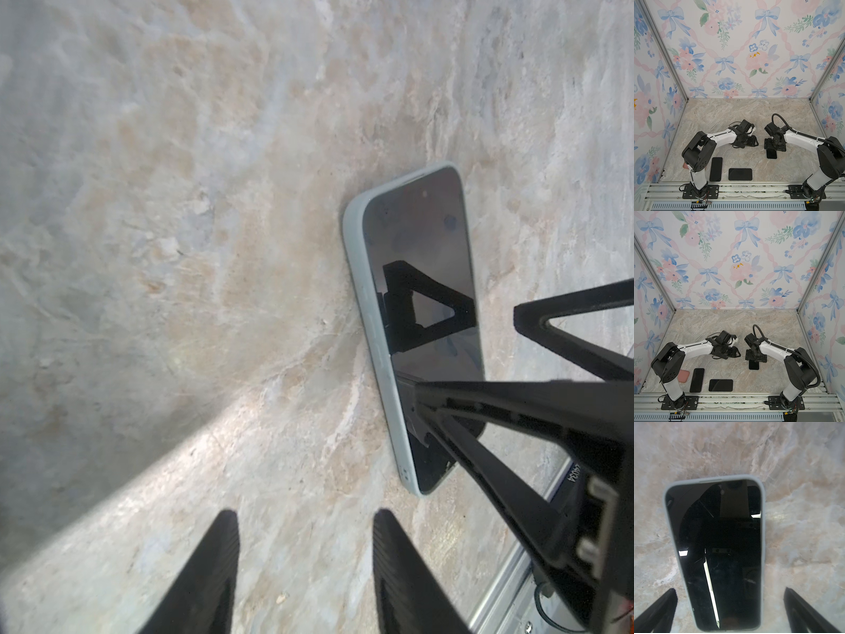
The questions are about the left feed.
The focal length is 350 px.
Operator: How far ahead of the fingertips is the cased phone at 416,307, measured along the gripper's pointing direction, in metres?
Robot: 0.089 metres or so.
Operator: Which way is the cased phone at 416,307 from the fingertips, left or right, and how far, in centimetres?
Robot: It's 5.4 centimetres to the right.
